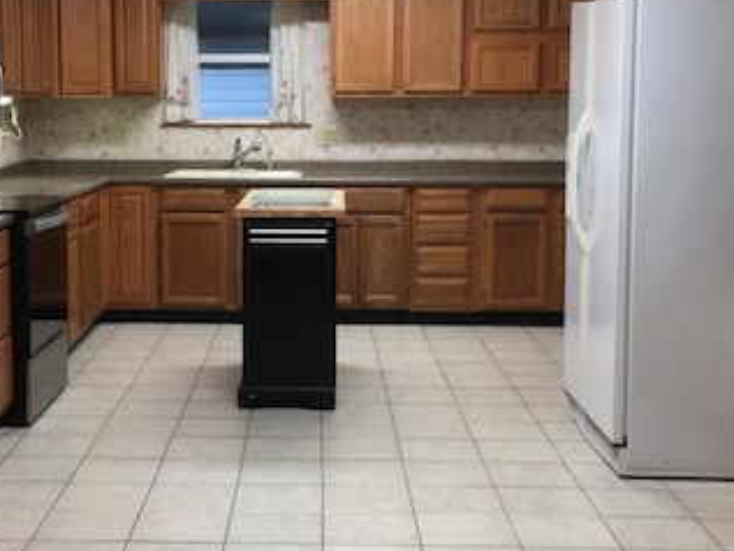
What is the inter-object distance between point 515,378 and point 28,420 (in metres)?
2.44

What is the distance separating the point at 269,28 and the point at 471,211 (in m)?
1.89

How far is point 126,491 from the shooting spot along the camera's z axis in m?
3.80

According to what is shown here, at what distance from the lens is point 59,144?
7181mm

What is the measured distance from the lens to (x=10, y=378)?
447 cm

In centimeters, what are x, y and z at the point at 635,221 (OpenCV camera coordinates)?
(97, -20, 403)

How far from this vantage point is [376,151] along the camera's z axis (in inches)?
290

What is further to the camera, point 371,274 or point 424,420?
point 371,274

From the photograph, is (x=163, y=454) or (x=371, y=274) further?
(x=371, y=274)

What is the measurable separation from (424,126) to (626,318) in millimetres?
3497

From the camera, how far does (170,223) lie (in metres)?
6.65

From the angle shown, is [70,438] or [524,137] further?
[524,137]

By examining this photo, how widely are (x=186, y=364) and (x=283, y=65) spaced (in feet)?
8.19

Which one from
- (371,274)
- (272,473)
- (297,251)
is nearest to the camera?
(272,473)

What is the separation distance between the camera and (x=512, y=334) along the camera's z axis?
21.9ft

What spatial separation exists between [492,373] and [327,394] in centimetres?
114

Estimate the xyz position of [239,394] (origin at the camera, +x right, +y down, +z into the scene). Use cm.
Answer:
(-58, 54, 488)

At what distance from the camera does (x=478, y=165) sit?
7310 mm

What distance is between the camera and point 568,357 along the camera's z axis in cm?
490

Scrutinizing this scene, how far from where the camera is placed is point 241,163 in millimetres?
7125

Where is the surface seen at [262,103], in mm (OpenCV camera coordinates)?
(-721, -1193, 7338)

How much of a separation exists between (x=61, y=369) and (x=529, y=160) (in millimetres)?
3692

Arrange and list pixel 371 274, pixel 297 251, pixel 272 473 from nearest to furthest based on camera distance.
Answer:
pixel 272 473 < pixel 297 251 < pixel 371 274
